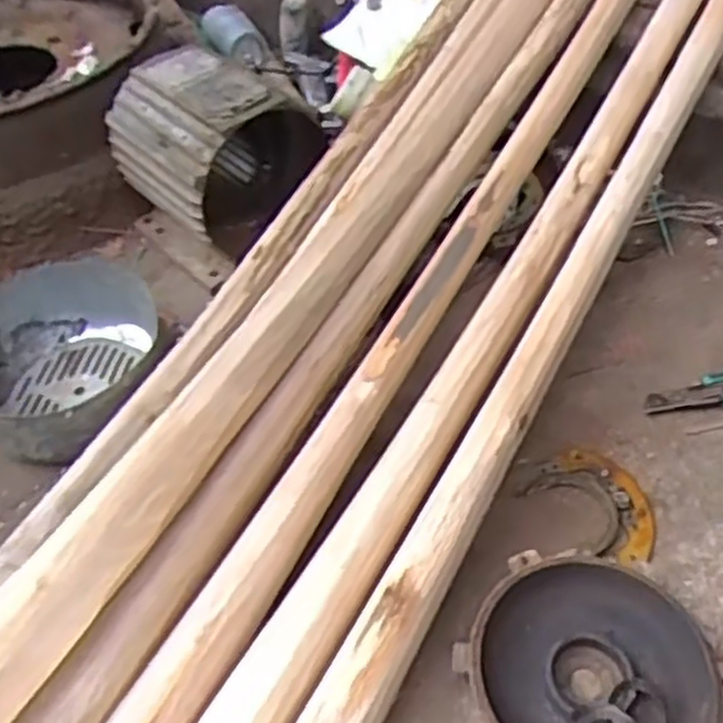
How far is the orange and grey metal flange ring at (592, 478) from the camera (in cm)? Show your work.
Edges: (519, 462), (651, 560)
Real size ≈ 12.4 cm
Size in pixels = sqrt((651 - 519)^2 + (560 - 462)^2) = 164 px
Focal length ≈ 770 px
Depth = focal length * real size / size in pixels = 770 * 12.4 / 164 = 58.2 cm
